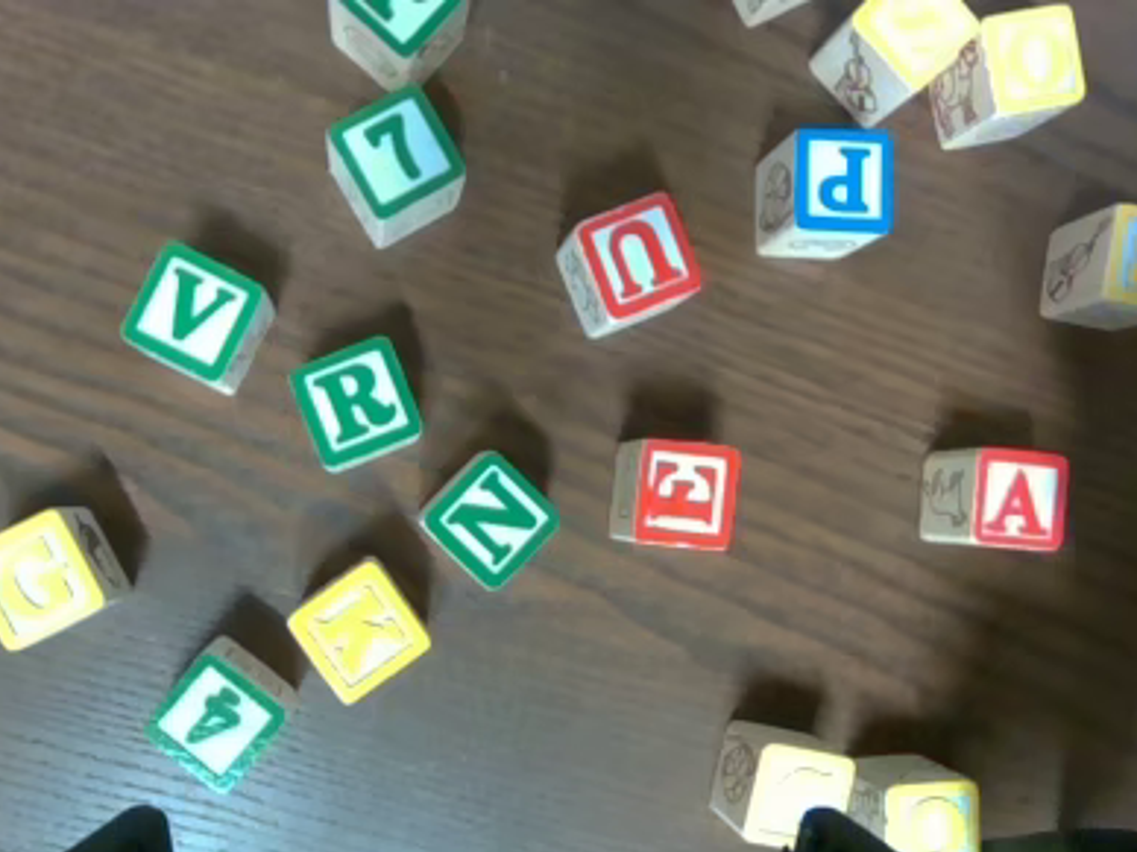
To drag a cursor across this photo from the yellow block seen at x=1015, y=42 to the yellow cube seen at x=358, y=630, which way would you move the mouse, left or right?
left

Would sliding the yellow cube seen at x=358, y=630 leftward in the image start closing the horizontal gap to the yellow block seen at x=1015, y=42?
no

